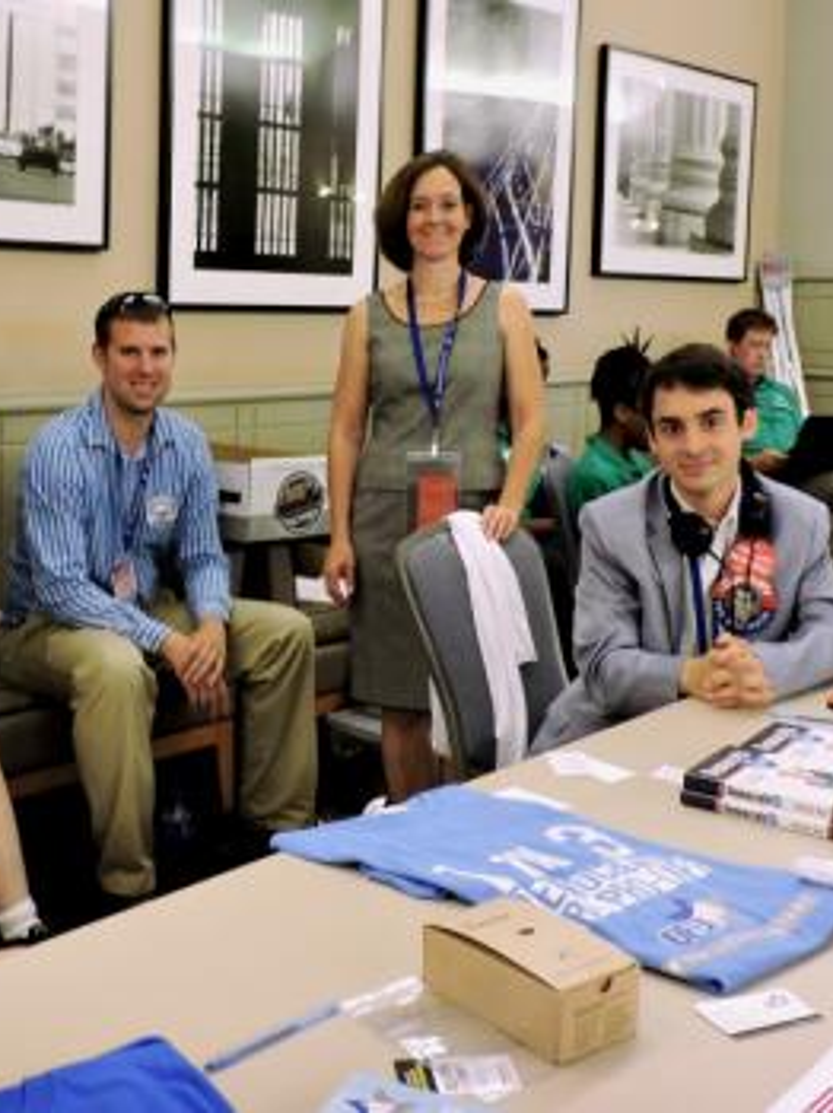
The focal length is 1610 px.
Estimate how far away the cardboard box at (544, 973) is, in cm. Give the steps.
Edge pixels: (427, 921), (633, 1037)
Physical span ≈ 20.3 cm
Span in pixels = √((633 - 427)² + (1037 - 921)²) = 236 px
Depth = focal length × physical span / span in pixels = 1610 × 20.3 / 236 = 138.5 cm
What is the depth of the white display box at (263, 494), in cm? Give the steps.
Edge pixels: (218, 488), (326, 488)
Physical span ≈ 28.8 cm
Span in pixels = 326 - 218 = 108 px
Depth = focal length × physical span / span in pixels = 1610 × 28.8 / 108 = 429.3 cm
